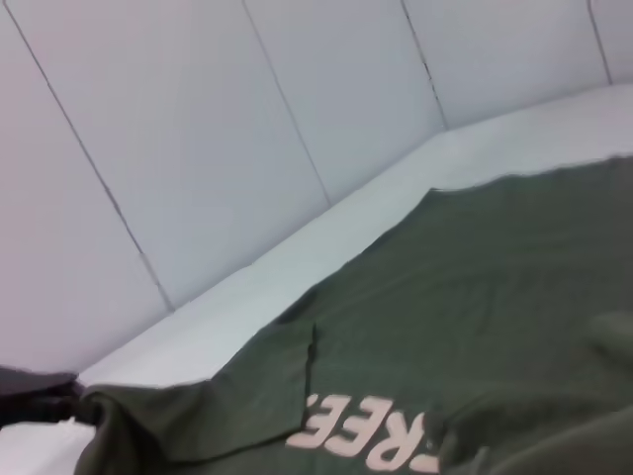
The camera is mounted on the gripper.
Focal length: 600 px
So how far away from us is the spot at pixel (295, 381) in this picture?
It's 55.3 cm away.

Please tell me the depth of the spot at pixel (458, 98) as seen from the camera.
131.9 cm from the camera.

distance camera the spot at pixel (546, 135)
I'd estimate 97.5 cm.

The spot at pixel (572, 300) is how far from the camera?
Somewhere near 47.8 cm.

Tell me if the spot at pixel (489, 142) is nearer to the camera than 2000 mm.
Yes

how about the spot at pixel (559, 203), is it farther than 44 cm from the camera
Yes

